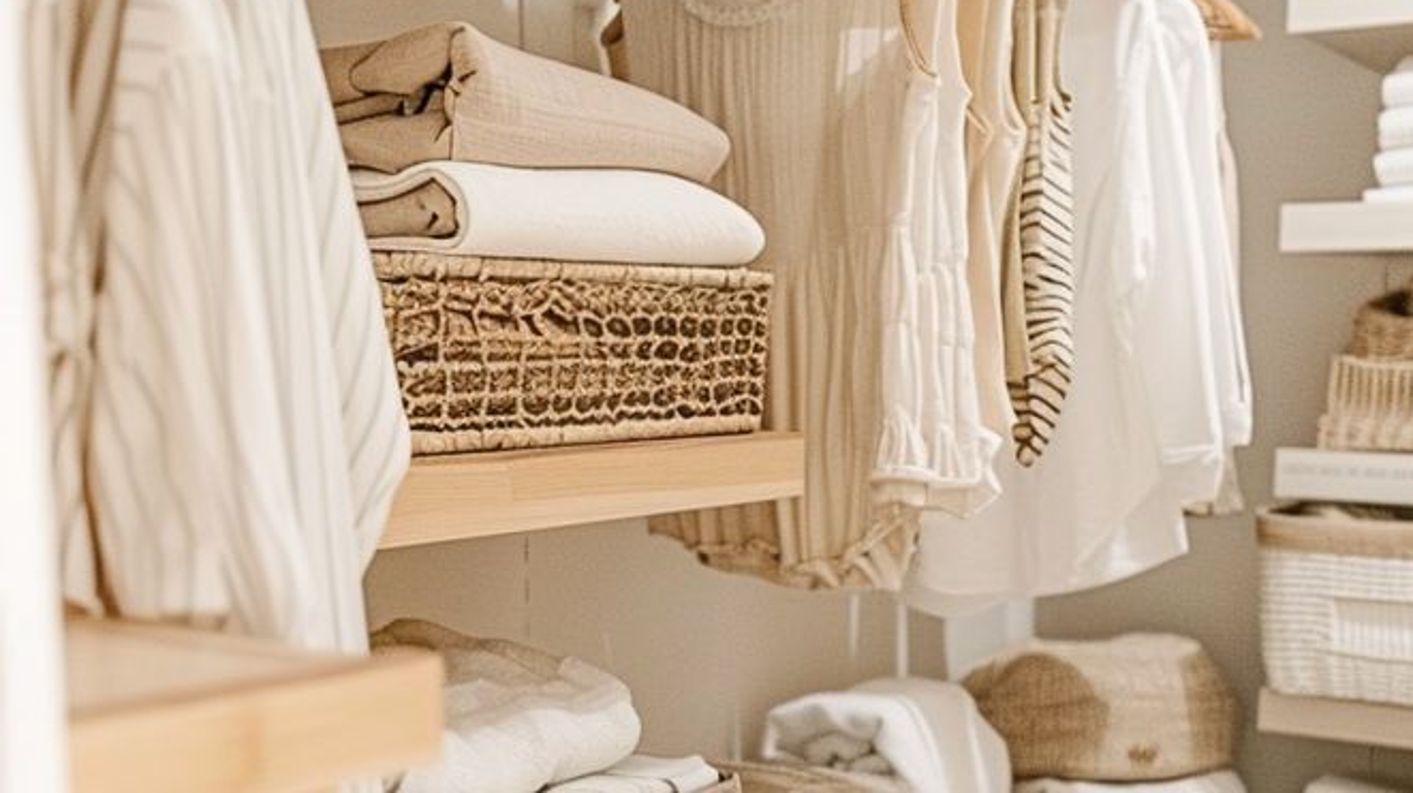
The folded beige blanket near <503, 110> — depth?
Answer:
Approximately 185 centimeters.
From the camera, how far is the folded cream blanket near <559, 216>?
Answer:
Approximately 188 centimeters.
what depth is point <1108, 157> at
Answer:
Approximately 261 centimeters.
Give me the depth of point <648, 616>.
Answer:
Approximately 266 centimeters.
Give me the depth of point <868, 422>.
Answer:
Approximately 228 centimeters.
How far back from the lens is point <1010, 251>?
Answer:
Approximately 238 centimeters.
Length of the straight line joining the folded beige blanket near <503, 110> and the folded cream blanket near <559, 216>?
Answer:
Approximately 9 centimeters.
